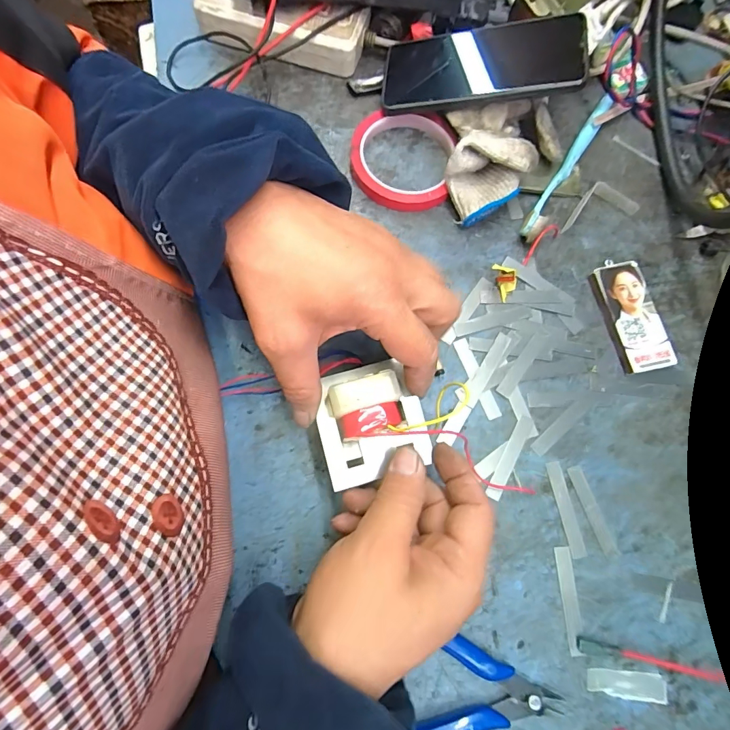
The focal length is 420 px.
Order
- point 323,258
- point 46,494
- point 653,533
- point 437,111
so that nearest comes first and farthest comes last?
point 46,494, point 323,258, point 653,533, point 437,111

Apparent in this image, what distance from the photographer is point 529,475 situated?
0.303 metres

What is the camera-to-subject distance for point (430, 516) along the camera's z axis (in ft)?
0.813

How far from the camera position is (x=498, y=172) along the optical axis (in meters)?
0.342

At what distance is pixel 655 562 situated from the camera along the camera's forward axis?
11.46 inches

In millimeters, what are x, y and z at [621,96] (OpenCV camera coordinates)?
(244, -255, 395)

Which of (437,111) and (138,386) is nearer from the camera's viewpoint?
(138,386)

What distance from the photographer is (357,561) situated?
0.685ft

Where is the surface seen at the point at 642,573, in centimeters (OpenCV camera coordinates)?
(19.3, 14.5, 28.9)

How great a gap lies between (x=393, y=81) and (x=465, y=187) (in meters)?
0.158

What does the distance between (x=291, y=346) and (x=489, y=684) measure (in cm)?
24.8

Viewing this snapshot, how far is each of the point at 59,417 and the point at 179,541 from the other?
0.217 feet

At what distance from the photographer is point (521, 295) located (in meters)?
0.341

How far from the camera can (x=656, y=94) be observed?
39.3 centimetres

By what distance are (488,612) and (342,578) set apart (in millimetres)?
132

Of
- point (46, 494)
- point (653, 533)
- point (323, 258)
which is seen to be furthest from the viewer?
point (653, 533)

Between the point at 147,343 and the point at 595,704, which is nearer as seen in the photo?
the point at 147,343

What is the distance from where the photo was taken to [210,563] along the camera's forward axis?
0.192 m

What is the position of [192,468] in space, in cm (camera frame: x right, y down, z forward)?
(-8.1, 4.8, 19.4)

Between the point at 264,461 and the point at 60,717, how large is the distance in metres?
0.171

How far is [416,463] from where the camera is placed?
0.233m

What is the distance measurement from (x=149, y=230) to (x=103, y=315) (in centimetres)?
6.3

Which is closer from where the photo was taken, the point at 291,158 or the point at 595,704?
the point at 291,158
